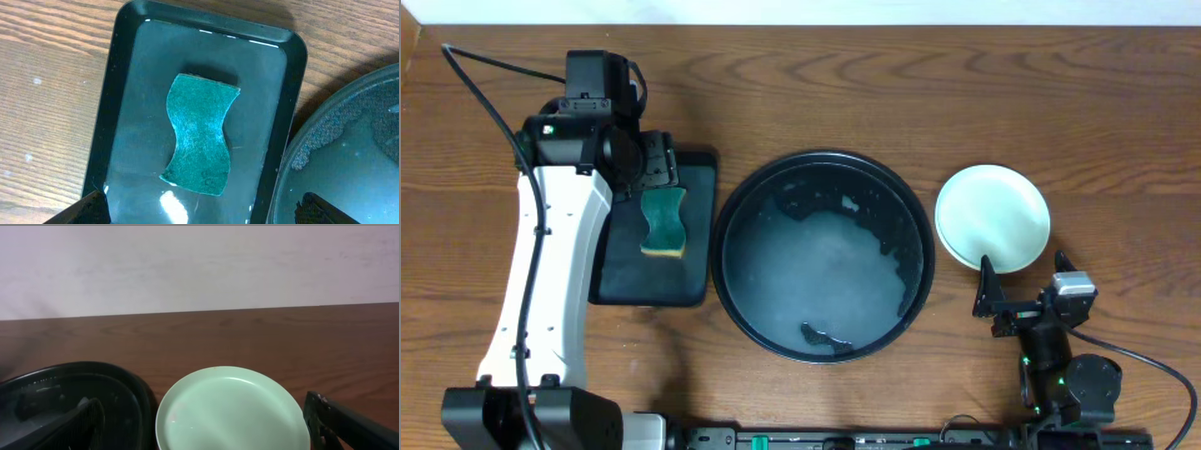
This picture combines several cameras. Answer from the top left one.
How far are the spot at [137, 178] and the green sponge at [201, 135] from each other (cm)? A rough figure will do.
9 cm
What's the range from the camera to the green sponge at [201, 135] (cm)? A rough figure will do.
27 cm
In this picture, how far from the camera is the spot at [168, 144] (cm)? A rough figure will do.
30 cm
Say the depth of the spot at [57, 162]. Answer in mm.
309 mm
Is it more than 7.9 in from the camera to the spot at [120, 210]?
yep
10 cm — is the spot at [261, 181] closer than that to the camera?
nope
